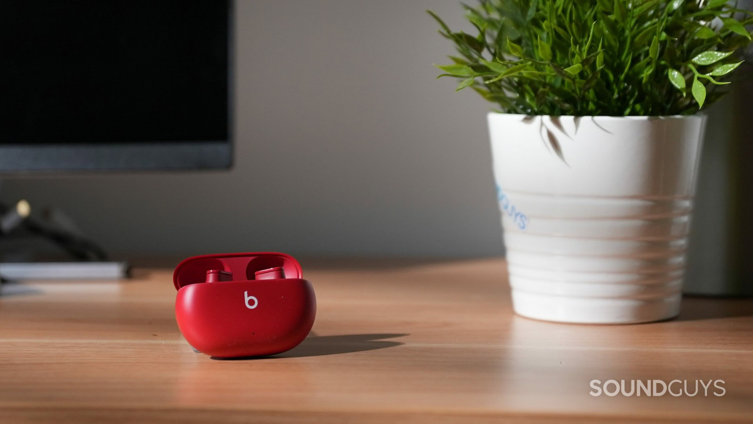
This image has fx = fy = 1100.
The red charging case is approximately 72 mm in width.
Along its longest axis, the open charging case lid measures 68 mm.
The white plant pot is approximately 121 mm in width.
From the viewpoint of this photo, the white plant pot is 638 mm away.
